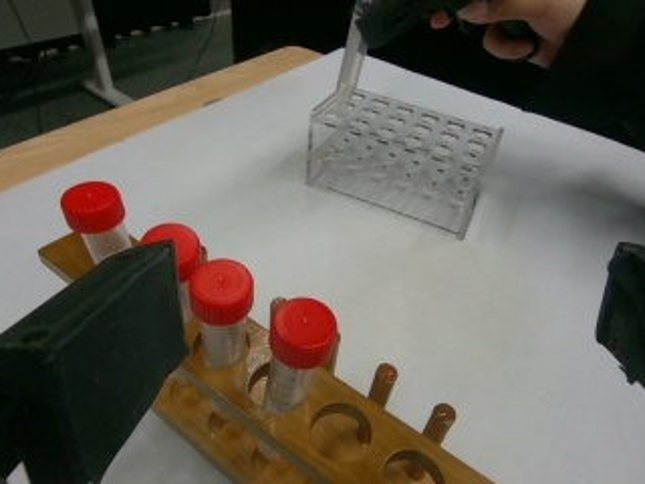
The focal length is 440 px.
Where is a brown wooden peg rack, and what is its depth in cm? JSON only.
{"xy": [341, 442], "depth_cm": 22.6}
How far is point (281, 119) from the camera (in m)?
0.51
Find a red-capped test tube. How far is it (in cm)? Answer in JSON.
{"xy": [91, 202], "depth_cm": 16.6}
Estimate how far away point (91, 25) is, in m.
1.55
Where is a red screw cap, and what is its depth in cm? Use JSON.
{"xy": [303, 335], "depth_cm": 13.3}
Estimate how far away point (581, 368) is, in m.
0.29
